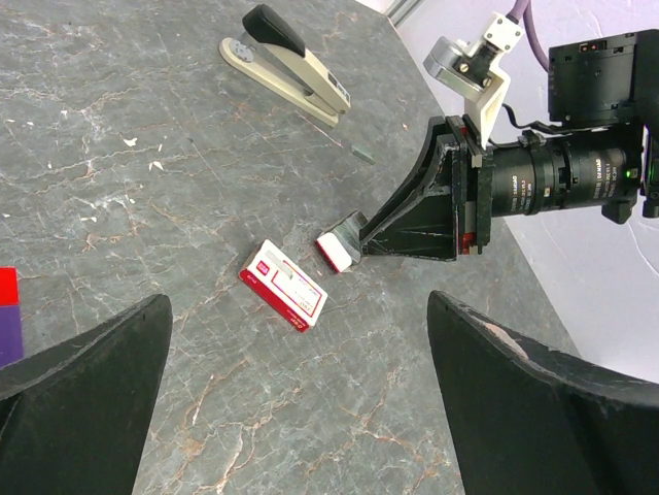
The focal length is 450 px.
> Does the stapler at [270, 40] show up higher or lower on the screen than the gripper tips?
higher
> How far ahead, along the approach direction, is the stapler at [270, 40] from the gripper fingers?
350mm
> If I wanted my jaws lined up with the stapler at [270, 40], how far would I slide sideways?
left: 28mm
